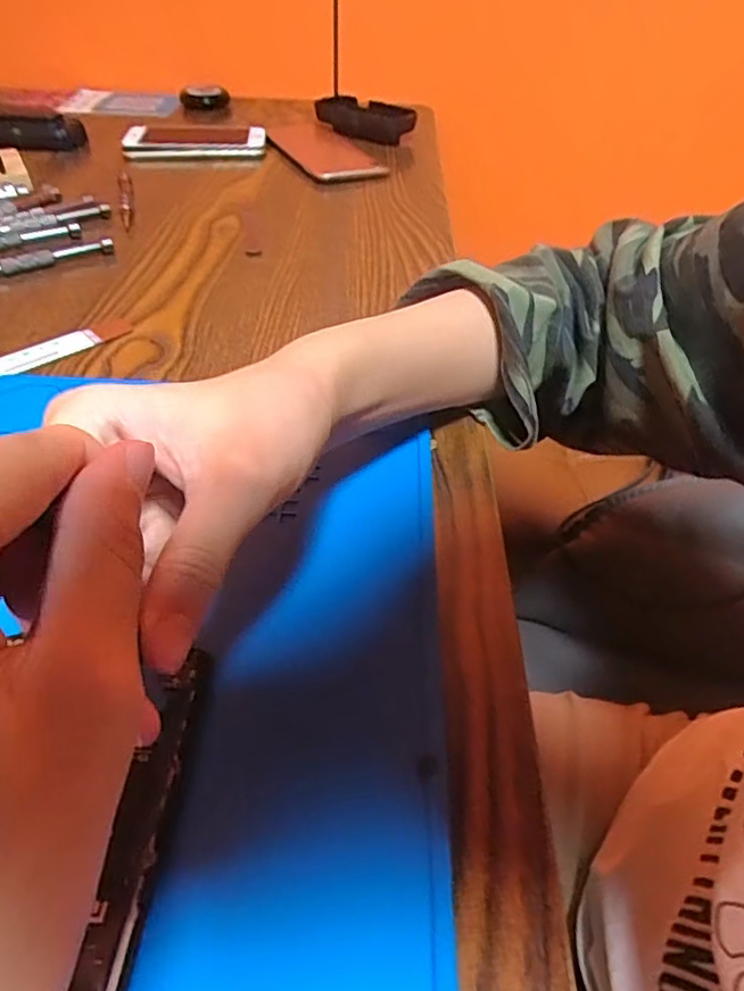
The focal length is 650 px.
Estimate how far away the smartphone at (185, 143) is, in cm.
63.5
